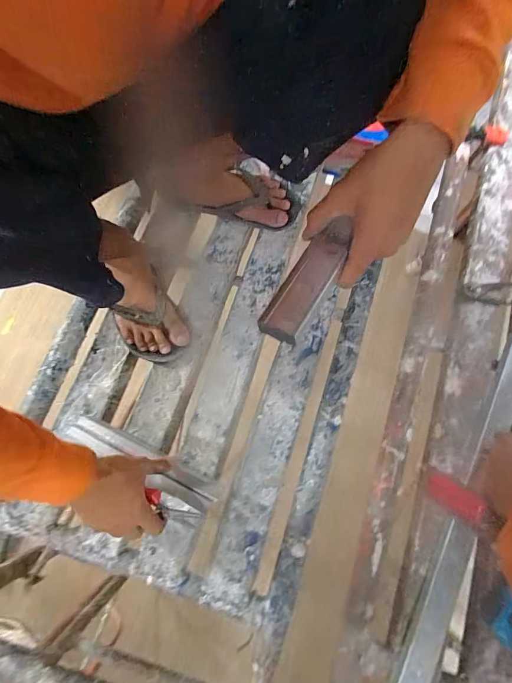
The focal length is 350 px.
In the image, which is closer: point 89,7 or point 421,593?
point 89,7

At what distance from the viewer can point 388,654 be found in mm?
486

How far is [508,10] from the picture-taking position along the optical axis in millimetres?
240

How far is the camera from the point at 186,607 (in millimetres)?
1953

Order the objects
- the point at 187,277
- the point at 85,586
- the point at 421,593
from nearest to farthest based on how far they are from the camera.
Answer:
the point at 421,593
the point at 187,277
the point at 85,586

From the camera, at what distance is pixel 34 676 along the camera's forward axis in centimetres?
47.5

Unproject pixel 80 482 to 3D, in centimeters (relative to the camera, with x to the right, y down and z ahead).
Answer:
(-18.7, 15.0, 37.1)

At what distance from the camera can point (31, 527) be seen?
0.514m

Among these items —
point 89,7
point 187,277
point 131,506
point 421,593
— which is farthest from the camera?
point 187,277

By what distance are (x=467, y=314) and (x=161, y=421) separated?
54.9 centimetres

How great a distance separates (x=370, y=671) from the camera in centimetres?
49.0

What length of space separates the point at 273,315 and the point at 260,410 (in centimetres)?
30.1

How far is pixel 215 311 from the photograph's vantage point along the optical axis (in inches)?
24.29

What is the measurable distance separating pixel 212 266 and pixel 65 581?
6.058 ft

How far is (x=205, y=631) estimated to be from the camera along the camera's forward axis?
75.50 inches

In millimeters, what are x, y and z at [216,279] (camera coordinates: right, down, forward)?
(-72, -112, 631)

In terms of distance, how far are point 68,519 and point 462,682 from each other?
23.65 inches

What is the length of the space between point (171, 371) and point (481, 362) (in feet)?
1.710

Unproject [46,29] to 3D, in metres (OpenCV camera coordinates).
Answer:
(-0.123, -0.184, 0.205)

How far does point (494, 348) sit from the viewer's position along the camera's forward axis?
584 millimetres

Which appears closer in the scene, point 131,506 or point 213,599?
point 131,506

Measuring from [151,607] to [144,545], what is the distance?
73.56 inches

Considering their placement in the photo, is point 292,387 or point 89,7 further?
point 292,387
